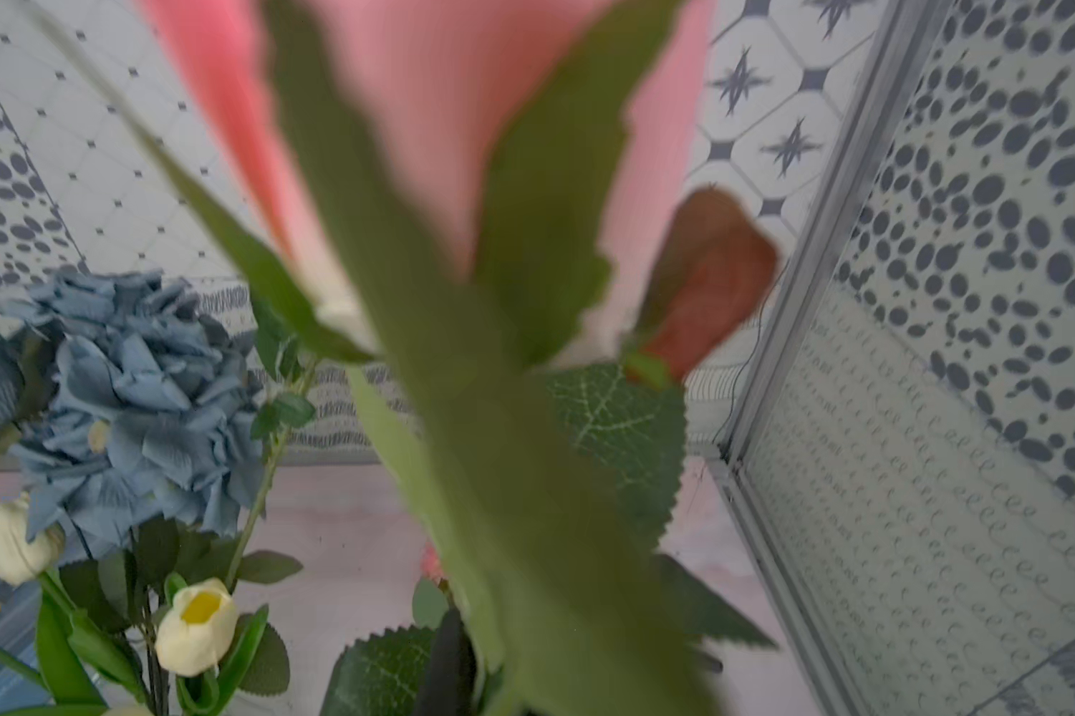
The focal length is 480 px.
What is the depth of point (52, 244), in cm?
53.3
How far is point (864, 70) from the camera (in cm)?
42.7
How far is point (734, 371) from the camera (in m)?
0.629
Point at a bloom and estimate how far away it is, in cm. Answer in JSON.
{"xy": [198, 625], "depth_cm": 21.1}
